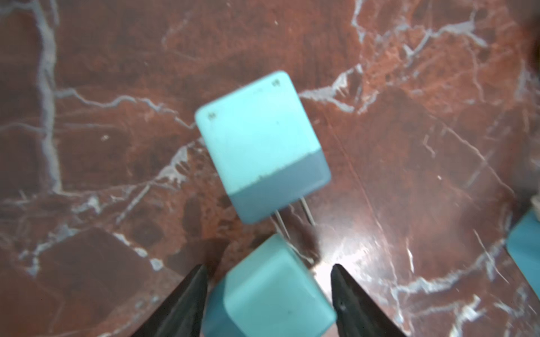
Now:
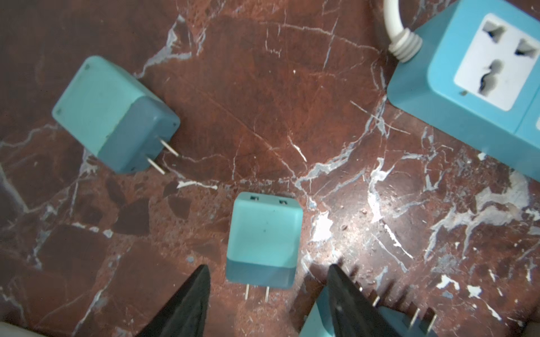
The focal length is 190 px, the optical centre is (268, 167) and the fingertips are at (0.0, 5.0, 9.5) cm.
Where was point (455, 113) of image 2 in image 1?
out of view
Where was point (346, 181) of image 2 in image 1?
[439, 307]
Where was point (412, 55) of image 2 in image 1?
out of view
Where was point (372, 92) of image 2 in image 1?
[495, 231]
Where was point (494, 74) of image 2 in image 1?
out of view
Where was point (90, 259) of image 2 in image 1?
[114, 288]
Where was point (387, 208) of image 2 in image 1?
out of view
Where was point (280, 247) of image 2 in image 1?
out of view
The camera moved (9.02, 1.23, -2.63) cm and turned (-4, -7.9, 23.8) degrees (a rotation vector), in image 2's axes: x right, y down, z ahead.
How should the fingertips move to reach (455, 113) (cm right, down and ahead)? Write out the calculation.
Match in image 1: out of view, so can't triangulate
Depth by eye ≈ 10.2 cm
Right of the camera ≈ 10.1 cm
Down from the camera ≈ -2.7 cm
From the fingertips = (right, down, depth) − fingertips = (10.1, -2.7, 10.2) − (0.0, 5.0, 9.5) = (10.1, -7.7, 0.7) cm
Between the fingers? no
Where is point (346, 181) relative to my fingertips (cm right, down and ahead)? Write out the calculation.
Match in image 1: (439, 307)
Lens distortion: small
Corrected for the turn = (439, 307) rotated by (4, 7.9, -23.8) degrees = (533, 214)
Parallax in x = 533 − 346 = 187 px
Pixels from centre = 533 − 268 = 265 px
Depth = (focal length × move right − pixels from centre × move ahead) ÷ parallax = (190 × 9.02 − 265 × (-2.63)) ÷ 187 = (1713.8 − (-696.95)) ÷ 187 = 2410.75 ÷ 187 = 12.9 cm
Right of the camera = (x − centre x) × depth ÷ focal length = (346 − 268) × 12.9 ÷ 190 = 5.3 cm
Down from the camera = (y − centre y) × depth ÷ focal length = (181 − 167) × 12.9 ÷ 190 = 1.0 cm
From the fingertips = (right, down, depth) − fingertips = (5.3, 1.0, 12.9) − (0.0, 5.0, 9.5) = (5.3, -4.0, 3.4) cm
Between the fingers? no
